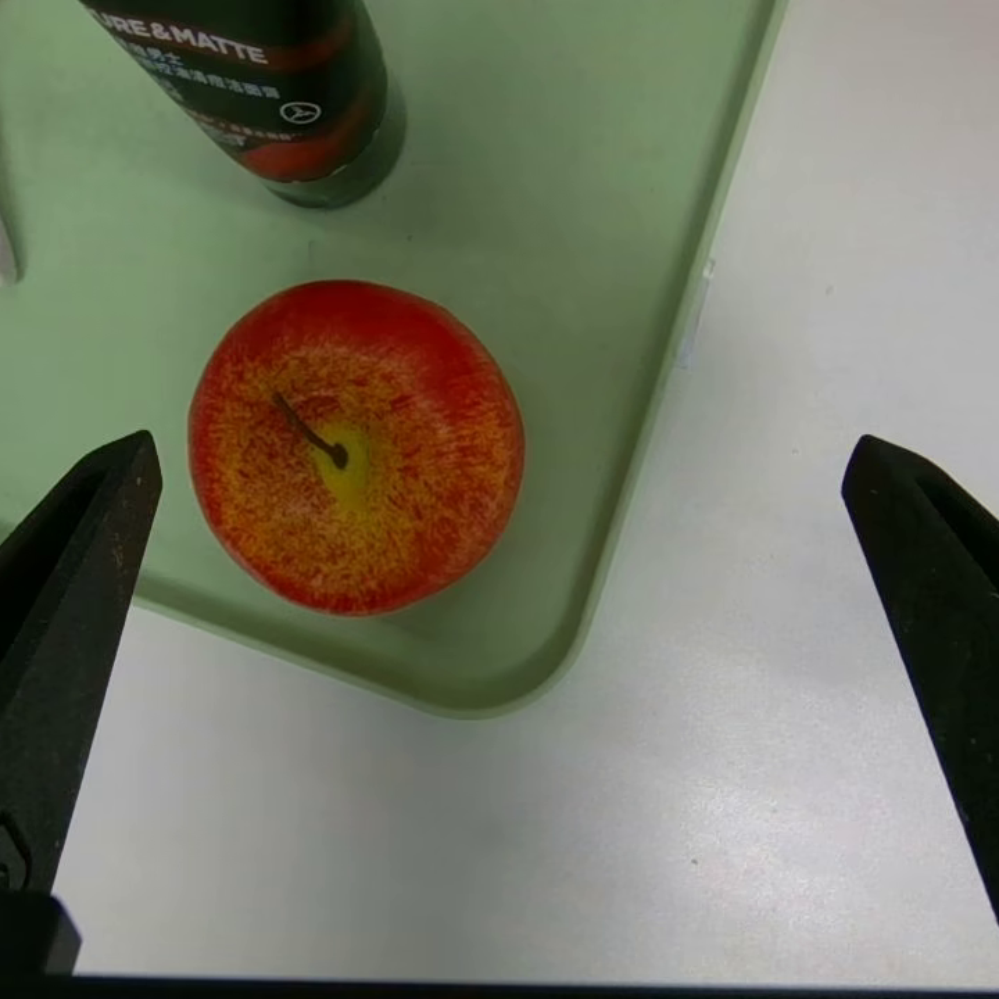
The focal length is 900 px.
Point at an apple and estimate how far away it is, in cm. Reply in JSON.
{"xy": [354, 428], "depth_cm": 19.4}
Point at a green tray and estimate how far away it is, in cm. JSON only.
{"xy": [540, 217], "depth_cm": 25.0}
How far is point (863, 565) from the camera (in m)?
0.237
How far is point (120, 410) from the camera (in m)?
0.276
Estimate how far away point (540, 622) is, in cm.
25.2
